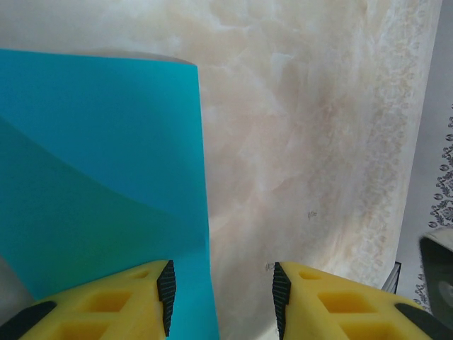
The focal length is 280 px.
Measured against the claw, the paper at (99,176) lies left.
